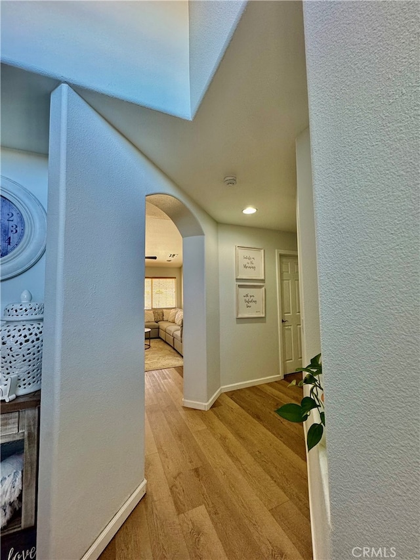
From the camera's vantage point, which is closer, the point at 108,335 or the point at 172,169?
the point at 108,335

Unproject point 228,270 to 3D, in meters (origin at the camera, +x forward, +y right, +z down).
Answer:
(3.05, 0.25, -0.14)

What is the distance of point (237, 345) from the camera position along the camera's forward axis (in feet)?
10.0

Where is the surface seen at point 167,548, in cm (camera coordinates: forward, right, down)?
(111, -21, 135)

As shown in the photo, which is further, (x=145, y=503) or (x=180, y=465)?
(x=180, y=465)

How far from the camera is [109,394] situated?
1158mm

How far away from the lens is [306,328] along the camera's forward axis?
1.32 m

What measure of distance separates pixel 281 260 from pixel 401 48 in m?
3.34

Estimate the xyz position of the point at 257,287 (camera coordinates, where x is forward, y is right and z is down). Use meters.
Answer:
(3.27, 0.70, 0.12)

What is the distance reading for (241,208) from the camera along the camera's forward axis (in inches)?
99.5

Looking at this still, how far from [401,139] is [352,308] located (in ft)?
0.93

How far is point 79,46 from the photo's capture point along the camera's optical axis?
1054 mm

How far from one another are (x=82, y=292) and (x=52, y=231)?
295mm

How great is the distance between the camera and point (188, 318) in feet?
8.64

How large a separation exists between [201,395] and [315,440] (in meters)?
2.01

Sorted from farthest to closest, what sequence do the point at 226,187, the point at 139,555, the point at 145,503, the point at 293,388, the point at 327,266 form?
the point at 293,388 > the point at 226,187 > the point at 145,503 > the point at 139,555 > the point at 327,266

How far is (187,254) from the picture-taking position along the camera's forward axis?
2.66m

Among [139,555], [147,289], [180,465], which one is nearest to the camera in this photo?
[139,555]

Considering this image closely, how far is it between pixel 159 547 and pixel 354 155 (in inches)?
70.9

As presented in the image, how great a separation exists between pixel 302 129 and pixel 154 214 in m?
2.15

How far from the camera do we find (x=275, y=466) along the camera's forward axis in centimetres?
163

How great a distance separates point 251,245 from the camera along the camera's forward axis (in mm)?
3260

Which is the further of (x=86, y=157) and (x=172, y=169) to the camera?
(x=172, y=169)
